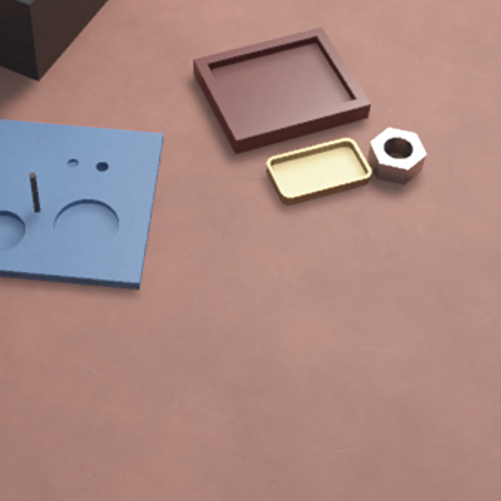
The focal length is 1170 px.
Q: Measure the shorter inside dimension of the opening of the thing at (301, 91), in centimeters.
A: 8.1
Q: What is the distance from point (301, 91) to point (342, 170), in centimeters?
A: 8.7
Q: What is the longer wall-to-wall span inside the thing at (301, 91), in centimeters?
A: 10.3
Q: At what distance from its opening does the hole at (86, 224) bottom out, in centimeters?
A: 0.5
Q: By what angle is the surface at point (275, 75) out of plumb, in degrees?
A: 90
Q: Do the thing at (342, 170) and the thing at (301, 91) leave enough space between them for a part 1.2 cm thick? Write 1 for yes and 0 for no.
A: 1
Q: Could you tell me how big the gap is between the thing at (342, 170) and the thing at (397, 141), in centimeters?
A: 0.5
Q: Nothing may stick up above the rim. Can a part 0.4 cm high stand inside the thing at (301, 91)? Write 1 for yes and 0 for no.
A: 1
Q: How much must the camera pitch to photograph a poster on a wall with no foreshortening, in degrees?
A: 53
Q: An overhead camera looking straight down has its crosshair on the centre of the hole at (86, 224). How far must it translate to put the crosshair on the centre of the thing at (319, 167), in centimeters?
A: 19.1
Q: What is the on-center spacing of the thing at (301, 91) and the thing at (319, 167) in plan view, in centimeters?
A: 9.2
